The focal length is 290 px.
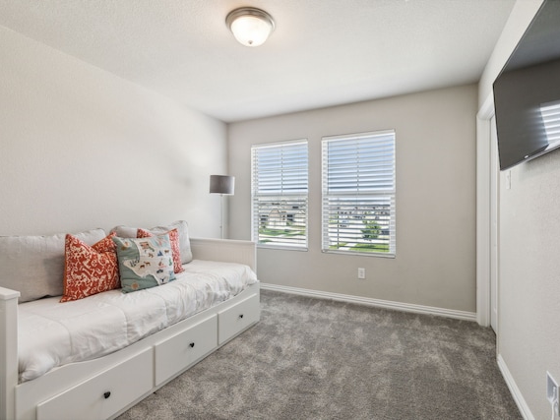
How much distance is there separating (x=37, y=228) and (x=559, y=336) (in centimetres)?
320

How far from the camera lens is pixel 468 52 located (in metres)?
2.33

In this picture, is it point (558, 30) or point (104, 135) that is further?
point (104, 135)

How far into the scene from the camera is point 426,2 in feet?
5.86

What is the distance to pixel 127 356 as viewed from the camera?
1.69m

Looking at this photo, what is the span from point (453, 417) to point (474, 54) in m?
2.64

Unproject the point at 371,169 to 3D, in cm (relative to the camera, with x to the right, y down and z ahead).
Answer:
(109, -48, 341)

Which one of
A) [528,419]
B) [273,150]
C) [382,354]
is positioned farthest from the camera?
[273,150]

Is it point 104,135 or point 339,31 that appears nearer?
point 339,31

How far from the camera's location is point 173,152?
3.39 metres

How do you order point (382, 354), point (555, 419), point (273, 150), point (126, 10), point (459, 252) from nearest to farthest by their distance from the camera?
1. point (555, 419)
2. point (126, 10)
3. point (382, 354)
4. point (459, 252)
5. point (273, 150)

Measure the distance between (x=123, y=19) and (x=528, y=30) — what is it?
2322 mm

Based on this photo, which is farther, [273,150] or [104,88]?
[273,150]

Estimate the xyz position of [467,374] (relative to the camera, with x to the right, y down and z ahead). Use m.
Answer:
(1.31, 1.15, 2.00)

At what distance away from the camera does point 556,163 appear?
126cm

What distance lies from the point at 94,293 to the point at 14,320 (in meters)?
0.76

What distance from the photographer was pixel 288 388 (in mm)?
1866

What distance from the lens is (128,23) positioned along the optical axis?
6.52 ft

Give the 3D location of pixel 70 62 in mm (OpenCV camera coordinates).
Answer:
(-1740, -1227, 2398)

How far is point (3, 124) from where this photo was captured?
2.04 m

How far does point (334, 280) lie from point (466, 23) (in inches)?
109

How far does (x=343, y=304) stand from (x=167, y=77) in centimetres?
310

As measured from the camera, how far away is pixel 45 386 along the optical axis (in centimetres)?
133
